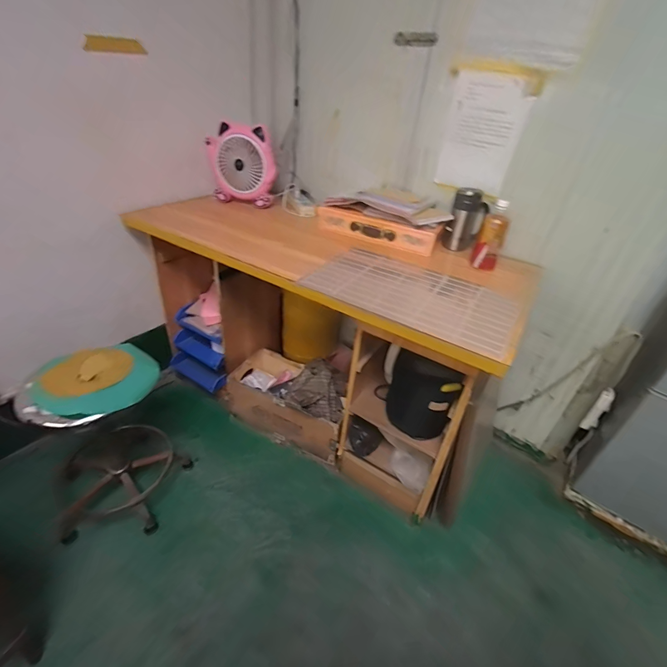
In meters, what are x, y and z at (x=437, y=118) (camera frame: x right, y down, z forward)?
(0.303, -0.625, 1.038)

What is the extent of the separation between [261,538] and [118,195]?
47.08 inches

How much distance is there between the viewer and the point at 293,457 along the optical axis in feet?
4.10

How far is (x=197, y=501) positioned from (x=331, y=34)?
4.875 ft

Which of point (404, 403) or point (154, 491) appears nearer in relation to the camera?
point (404, 403)

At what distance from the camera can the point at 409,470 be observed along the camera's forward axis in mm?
1074

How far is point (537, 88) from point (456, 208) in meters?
0.34

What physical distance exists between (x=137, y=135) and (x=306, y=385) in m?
0.95

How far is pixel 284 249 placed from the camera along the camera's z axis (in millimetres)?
1083

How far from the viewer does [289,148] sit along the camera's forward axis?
4.392 feet

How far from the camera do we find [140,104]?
41.25 inches

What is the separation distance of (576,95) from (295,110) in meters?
0.85

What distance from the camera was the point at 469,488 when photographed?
1.07m

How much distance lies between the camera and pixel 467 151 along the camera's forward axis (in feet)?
3.40

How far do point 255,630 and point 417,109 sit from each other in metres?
1.48

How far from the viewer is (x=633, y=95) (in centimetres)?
83.9

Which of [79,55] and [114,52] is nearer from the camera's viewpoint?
[79,55]

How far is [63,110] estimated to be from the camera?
799 millimetres

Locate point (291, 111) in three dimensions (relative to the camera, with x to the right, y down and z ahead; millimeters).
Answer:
(-151, -790, 1271)

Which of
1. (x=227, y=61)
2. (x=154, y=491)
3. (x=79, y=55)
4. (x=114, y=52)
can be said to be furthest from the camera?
(x=227, y=61)

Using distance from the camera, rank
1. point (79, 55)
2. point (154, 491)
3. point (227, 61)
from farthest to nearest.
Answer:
point (227, 61), point (154, 491), point (79, 55)

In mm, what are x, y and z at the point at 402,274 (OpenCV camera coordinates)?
(179, -153, 926)

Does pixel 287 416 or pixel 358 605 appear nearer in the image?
pixel 358 605
